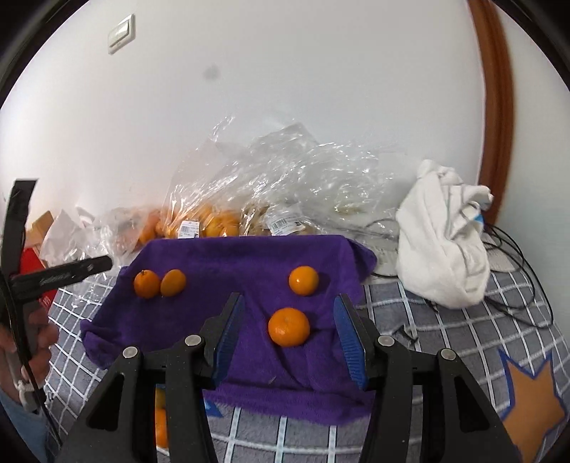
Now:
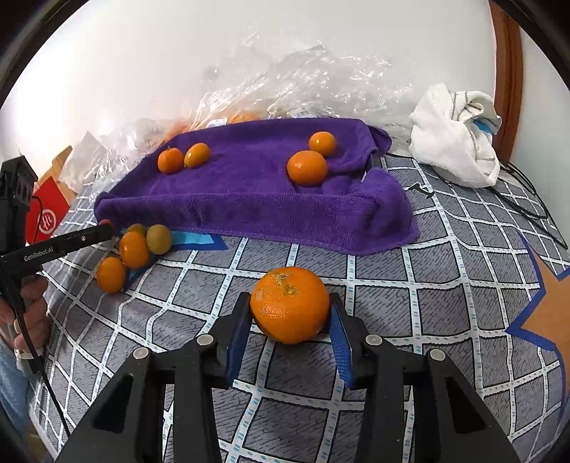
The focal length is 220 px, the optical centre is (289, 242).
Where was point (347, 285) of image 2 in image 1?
[328, 454]
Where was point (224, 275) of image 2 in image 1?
[226, 443]
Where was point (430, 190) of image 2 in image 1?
[414, 333]
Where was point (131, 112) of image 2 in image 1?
[105, 189]
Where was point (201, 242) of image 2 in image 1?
hidden
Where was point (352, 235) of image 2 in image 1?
[333, 418]
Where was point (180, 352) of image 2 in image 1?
on the gripper
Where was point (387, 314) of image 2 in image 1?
out of view
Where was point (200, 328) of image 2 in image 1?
out of view
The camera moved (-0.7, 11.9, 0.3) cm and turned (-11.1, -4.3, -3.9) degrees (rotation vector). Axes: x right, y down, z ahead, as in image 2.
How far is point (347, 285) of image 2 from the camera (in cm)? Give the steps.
In image 1: (328, 454)
Lens distortion: too large to triangulate
Depth ≈ 13.7 cm
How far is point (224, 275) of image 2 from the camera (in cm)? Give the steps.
In image 1: (226, 443)
Lens distortion: too large to triangulate
Depth ≈ 15.7 cm
